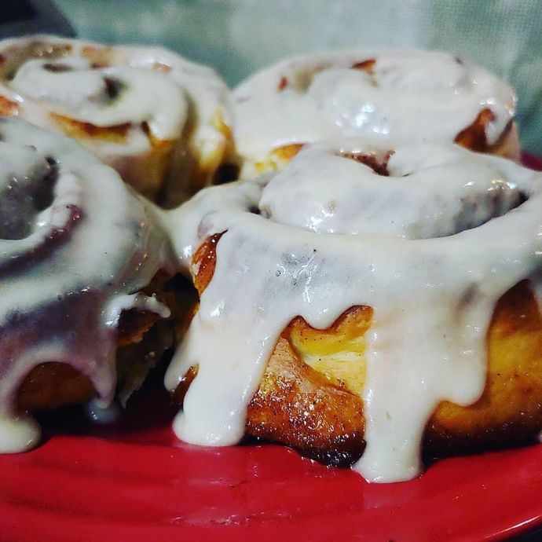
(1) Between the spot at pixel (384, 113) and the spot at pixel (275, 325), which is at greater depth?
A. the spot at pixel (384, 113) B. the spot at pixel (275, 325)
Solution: A. the spot at pixel (384, 113)
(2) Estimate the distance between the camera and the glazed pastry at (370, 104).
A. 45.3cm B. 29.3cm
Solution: B. 29.3cm
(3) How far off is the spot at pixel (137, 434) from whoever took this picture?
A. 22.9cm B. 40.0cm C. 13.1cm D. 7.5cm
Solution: A. 22.9cm
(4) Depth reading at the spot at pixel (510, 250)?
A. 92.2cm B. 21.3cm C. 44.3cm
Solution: B. 21.3cm
